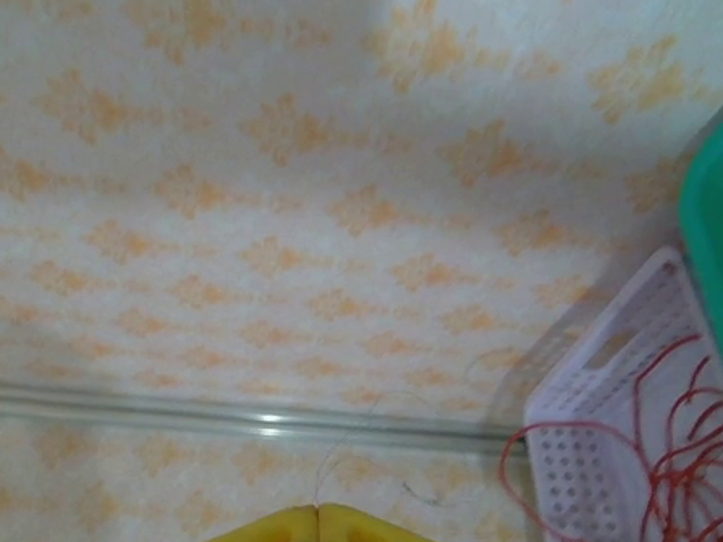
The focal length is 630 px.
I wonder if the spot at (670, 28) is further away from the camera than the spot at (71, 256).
No

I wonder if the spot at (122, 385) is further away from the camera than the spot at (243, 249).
Yes

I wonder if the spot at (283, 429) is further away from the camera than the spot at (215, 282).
Yes

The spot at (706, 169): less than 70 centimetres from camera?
Yes

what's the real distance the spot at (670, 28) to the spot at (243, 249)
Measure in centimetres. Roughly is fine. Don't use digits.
Thirty-two centimetres

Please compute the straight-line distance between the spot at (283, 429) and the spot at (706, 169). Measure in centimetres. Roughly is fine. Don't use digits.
Fifty-eight centimetres

